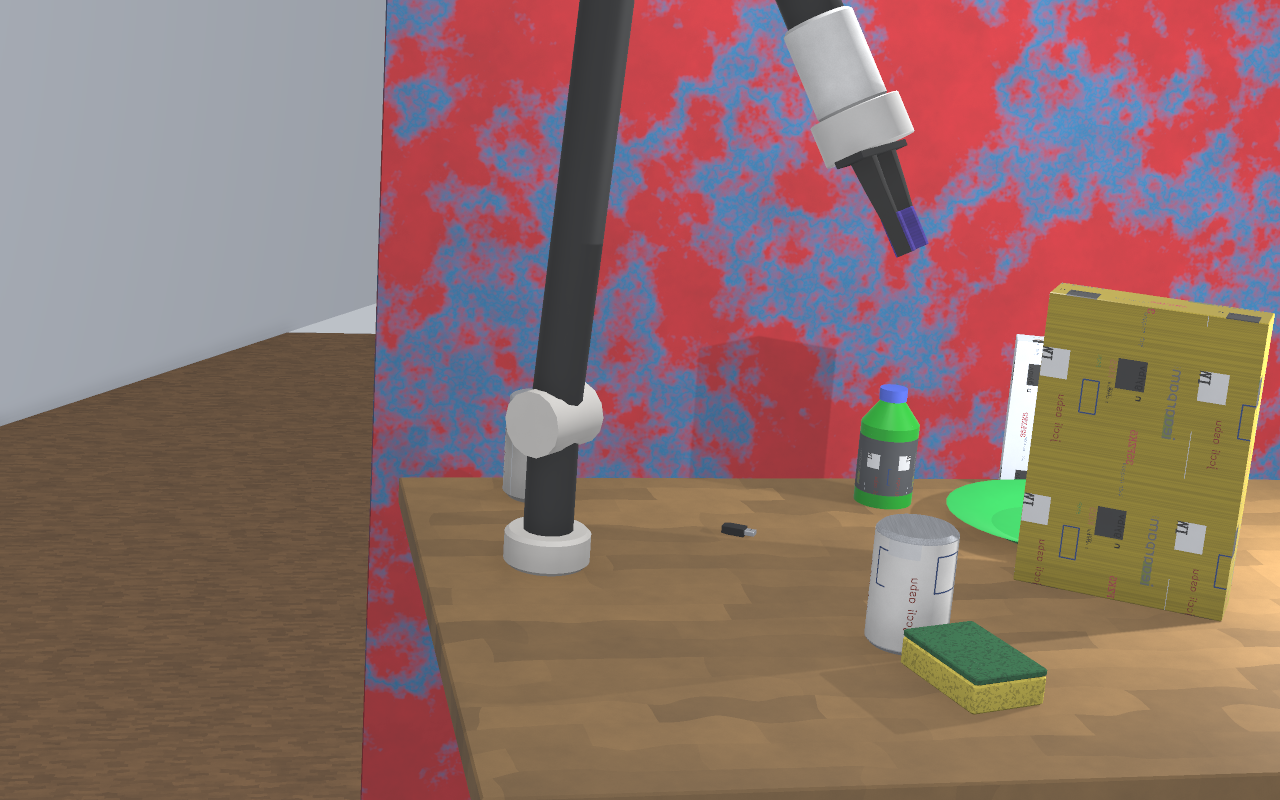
is the can at x=910, y=577 closer than 4.2 feet to the camera
(yes/no)
no
distance from camera to the sponge at x=973, y=667?
approximately 5.3 feet
Along the viewing direction, how far away is the box at x=1142, y=448?
approximately 6.0 feet
Am I right that point x=821, y=717 is closer to the camera than the plug at x=737, y=530, or not? (yes/no)
yes
Is point x=903, y=453 set back farther from the camera than point x=1018, y=692? (yes/no)
yes
Work out how far point x=865, y=453 is from the camera's viewpoint.
approximately 6.9 feet
More than 10 feet between the camera and point x=440, y=287? (yes/no)
no
